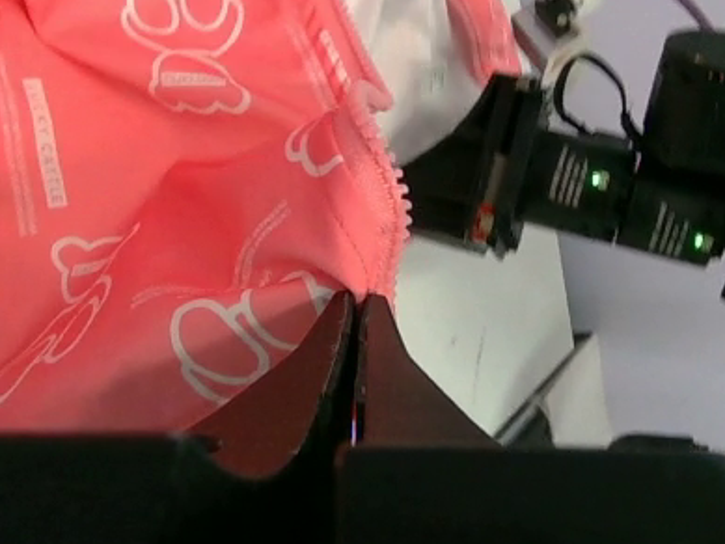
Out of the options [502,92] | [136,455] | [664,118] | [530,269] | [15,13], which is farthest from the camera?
[530,269]

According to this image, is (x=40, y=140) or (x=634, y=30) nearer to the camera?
(x=40, y=140)

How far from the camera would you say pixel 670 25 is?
2.250ft

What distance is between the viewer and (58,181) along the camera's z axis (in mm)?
214

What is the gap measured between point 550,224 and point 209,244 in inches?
10.06

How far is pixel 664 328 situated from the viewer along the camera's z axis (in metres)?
0.78

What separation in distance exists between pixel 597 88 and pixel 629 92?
32 millimetres

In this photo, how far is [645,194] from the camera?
0.37m

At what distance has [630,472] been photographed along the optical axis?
1.30 inches

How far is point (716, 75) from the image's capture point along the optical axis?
0.32 m

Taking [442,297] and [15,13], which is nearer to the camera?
[15,13]

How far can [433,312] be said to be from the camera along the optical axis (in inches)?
20.67

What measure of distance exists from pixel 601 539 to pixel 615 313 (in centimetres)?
81.9

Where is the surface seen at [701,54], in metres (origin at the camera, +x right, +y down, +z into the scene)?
(0.154, -0.099, 0.318)

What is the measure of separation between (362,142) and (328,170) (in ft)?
0.03

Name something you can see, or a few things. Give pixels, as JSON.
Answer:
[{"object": "zipper teeth", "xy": [397, 200]}]

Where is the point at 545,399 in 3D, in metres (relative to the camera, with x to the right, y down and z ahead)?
(0.170, 0.118, 0.682)

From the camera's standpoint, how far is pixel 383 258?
0.538 ft
